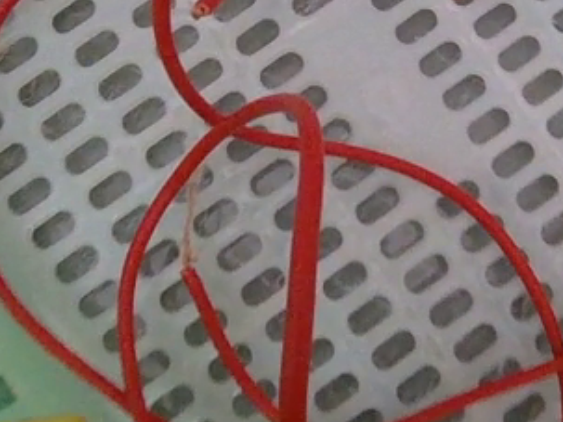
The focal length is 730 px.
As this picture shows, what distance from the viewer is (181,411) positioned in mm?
166

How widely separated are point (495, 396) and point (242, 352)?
58 mm

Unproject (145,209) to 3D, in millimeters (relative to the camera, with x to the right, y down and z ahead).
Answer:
(-30, -1, 168)

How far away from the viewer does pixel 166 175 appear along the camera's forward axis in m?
0.168

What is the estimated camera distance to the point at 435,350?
6.41 inches

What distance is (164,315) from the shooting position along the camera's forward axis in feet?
0.548

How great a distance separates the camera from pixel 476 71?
0.535ft

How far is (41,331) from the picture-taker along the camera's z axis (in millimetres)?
160

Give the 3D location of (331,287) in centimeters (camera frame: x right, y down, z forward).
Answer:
(1.2, 1.7, 16.5)

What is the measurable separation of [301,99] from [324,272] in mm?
42

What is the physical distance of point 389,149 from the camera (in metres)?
0.164

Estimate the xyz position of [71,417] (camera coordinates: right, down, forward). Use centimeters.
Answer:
(-2.5, 2.5, 9.2)

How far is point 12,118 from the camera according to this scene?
0.171 metres

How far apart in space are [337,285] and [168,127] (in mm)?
53

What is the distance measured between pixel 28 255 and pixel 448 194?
3.73 inches

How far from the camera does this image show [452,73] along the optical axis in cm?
16.4

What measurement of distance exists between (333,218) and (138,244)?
0.142ft

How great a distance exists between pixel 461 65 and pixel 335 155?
36 millimetres
